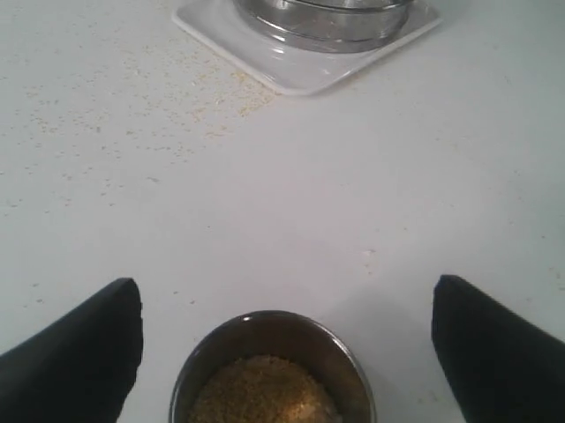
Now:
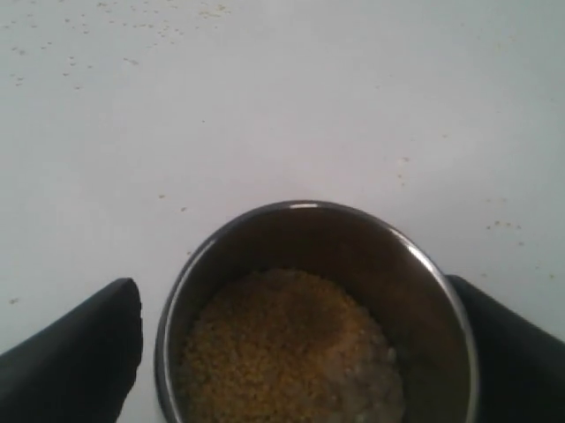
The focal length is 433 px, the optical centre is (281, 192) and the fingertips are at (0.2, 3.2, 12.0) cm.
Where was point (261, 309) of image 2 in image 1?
[243, 388]
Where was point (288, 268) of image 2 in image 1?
[265, 355]
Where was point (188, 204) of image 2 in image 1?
[195, 297]
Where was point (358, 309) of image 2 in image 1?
[316, 386]
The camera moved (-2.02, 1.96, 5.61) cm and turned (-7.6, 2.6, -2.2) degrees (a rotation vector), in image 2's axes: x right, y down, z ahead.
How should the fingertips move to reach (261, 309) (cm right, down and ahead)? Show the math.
Match in image 1: (243, 388)
Lens distortion: small
With the camera's turn undone = (243, 388) rotated by (7.6, -2.6, 2.2) degrees = (219, 321)
Parallax in x = 219 - 261 = -42 px
Pixels from centre = 219 - 281 = -62 px
Depth = (focal length * move right - pixels from centre * move ahead) / parallax = (433 * (-2.02) - (-62) * 5.61) / (-42) = (-874.66 - (-347.82)) / (-42) = -526.84 / (-42) = 12.5 cm
Right of the camera = (x - centre x) * depth / focal length = (261 - 281) * 12.5 / 433 = -0.6 cm
Down from the camera = (y - centre y) * depth / focal length = (309 - 192) * 12.5 / 433 = 3.4 cm
Offset = (right, down, depth) - fingertips = (-0.6, 3.4, 12.5) - (0.2, 3.2, 12.0) = (-0.8, 0.2, 0.5) cm
If I closed now, would that point be between the fingertips? yes
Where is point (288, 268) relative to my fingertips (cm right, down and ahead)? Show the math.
Match in image 1: (265, 355)
Lens distortion: small
With the camera's turn undone = (265, 355) rotated by (7.6, -2.6, 2.2) degrees = (241, 292)
Parallax in x = 241 - 288 = -47 px
Pixels from centre = 241 - 281 = -40 px
Depth = (focal length * move right - pixels from centre * move ahead) / parallax = (433 * (-2.02) - (-40) * 5.61) / (-47) = (-874.66 - (-224.4)) / (-47) = -650.26 / (-47) = 13.8 cm
Right of the camera = (x - centre x) * depth / focal length = (288 - 281) * 13.8 / 433 = 0.2 cm
Down from the camera = (y - centre y) * depth / focal length = (268 - 192) * 13.8 / 433 = 2.4 cm
Offset = (right, down, depth) - fingertips = (0.2, 2.4, 13.8) - (0.2, 3.2, 12.0) = (0.0, -0.8, 1.8) cm
If I closed now, would that point be between the fingertips? no
